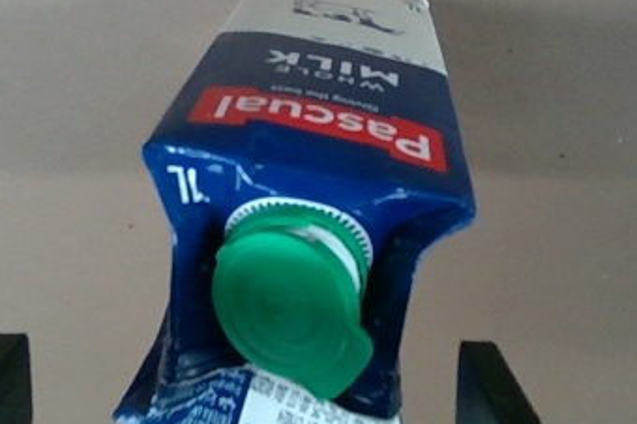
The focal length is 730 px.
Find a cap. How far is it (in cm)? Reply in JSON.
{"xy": [295, 257], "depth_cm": 13.8}
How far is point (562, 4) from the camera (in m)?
0.314
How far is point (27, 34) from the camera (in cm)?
34.4
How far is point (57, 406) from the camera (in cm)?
42.9
